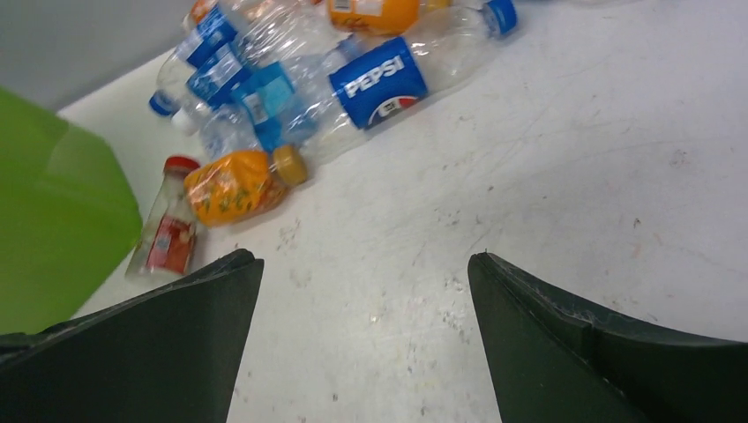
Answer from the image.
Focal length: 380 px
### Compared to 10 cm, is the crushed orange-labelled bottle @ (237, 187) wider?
no

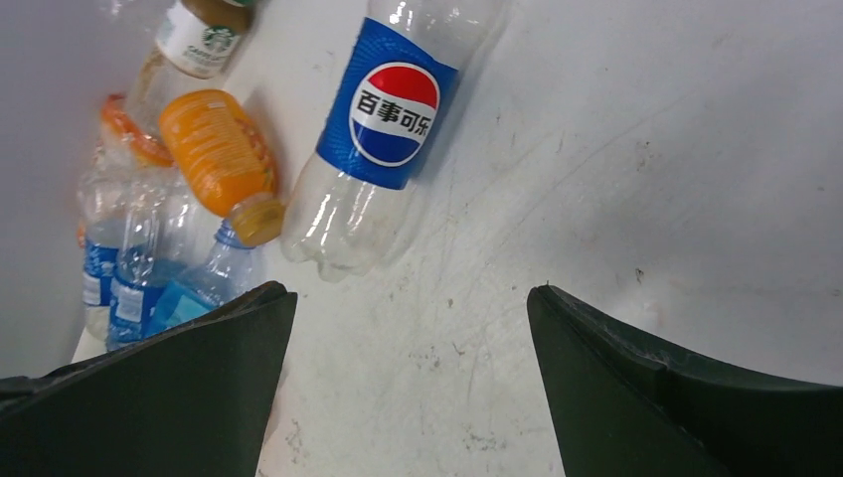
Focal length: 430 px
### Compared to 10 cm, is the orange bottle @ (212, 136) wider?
no

